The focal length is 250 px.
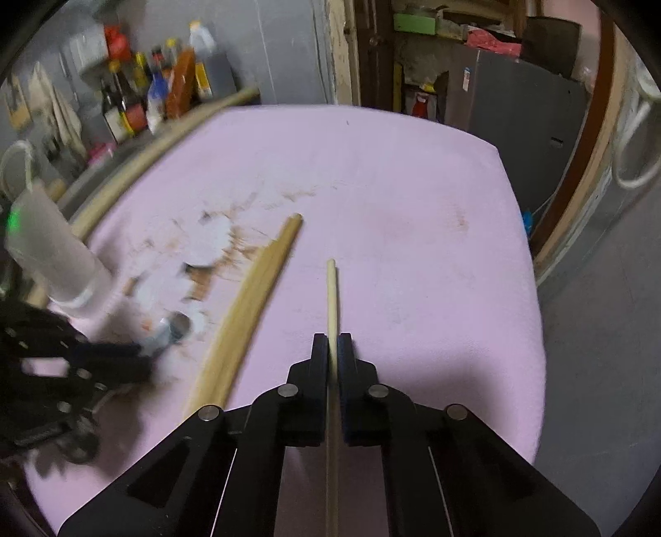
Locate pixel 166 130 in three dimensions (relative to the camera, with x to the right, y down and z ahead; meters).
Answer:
(-0.377, -0.340, 0.433)

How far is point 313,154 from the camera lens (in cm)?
24.1

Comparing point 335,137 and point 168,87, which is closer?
point 335,137

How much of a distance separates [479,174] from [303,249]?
193mm

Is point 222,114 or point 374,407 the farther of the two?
point 222,114

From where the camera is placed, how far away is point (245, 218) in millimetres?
197

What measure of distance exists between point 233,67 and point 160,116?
0.768 ft

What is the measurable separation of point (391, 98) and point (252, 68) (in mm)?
1002

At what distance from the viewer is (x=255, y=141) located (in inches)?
10.84

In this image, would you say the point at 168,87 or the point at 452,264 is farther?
the point at 168,87

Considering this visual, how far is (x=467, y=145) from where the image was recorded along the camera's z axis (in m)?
0.246

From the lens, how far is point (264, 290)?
0.155 m

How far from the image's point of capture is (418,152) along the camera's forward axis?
232 millimetres

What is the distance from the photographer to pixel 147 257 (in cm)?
18.7

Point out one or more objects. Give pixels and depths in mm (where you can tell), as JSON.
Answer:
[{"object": "table", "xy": [413, 186], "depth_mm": 199}, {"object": "single chopstick", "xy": [331, 298], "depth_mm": 145}, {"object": "cup", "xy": [62, 256]}]

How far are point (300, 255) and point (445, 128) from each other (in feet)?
0.892

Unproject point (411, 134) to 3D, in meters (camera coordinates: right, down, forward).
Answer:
(0.099, -0.168, 0.256)

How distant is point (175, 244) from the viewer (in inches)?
7.46
